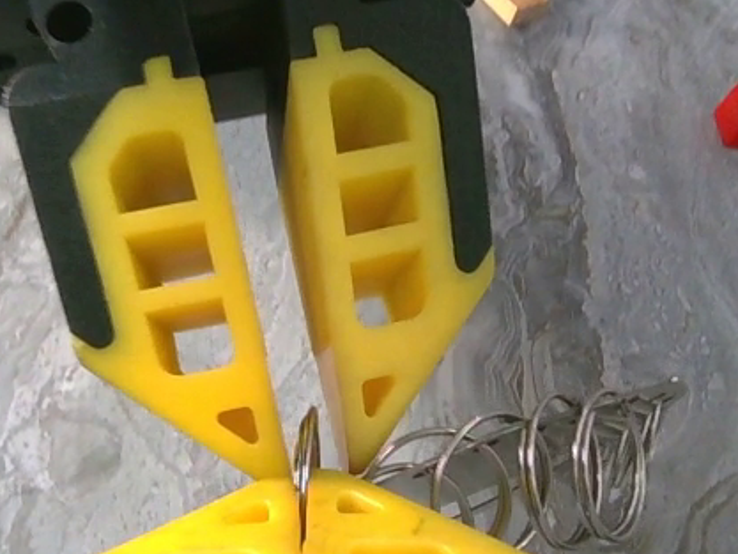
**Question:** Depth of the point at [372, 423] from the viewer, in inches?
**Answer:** Estimated at 4.1in.

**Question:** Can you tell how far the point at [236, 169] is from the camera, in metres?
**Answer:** About 0.354m.

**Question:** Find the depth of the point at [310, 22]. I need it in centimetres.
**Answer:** The depth is 9.3cm.

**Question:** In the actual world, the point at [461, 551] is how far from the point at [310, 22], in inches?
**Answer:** Somewhere around 2.7in.

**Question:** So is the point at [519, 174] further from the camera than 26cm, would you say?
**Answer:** yes

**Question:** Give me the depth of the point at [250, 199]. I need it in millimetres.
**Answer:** 346mm or so.

